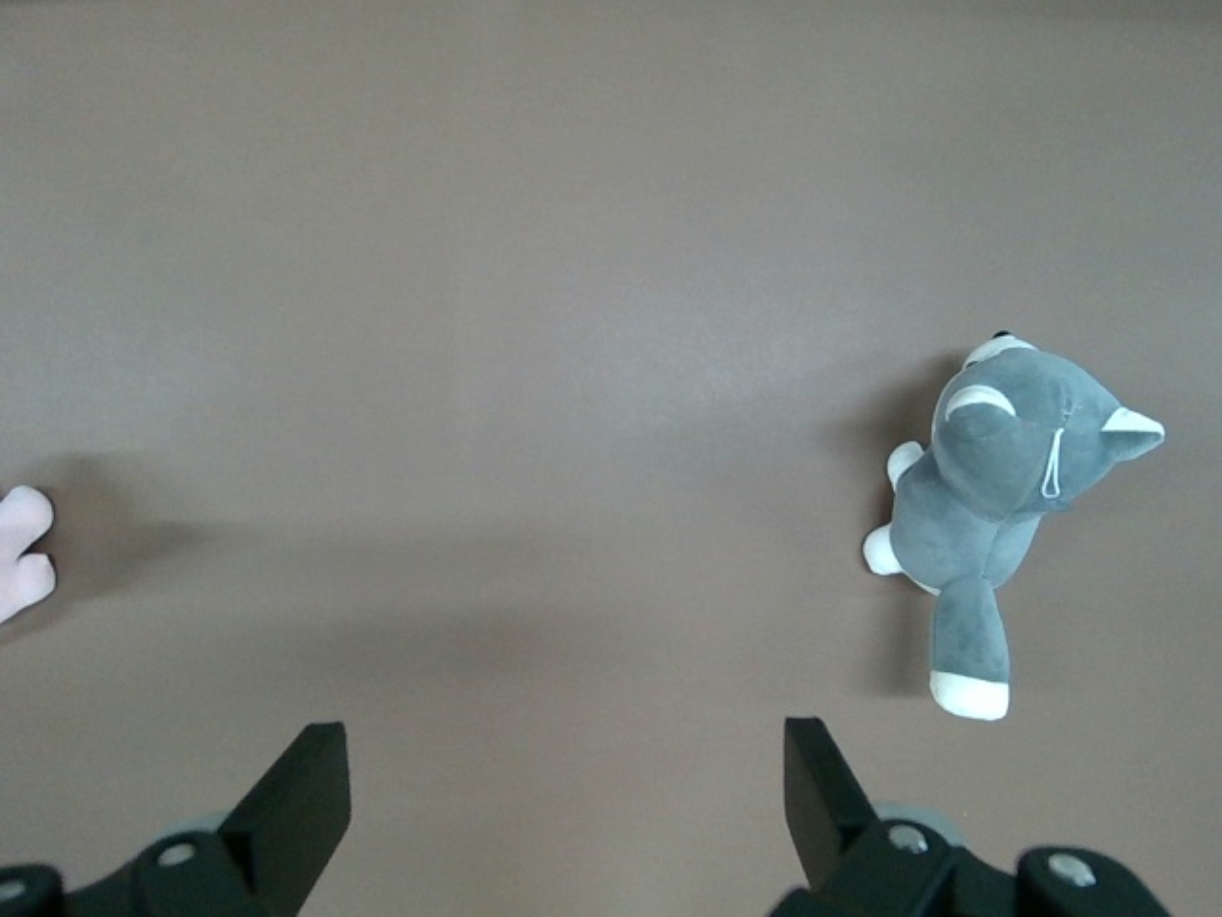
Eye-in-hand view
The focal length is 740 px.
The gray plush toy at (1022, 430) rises 15.5cm from the table.
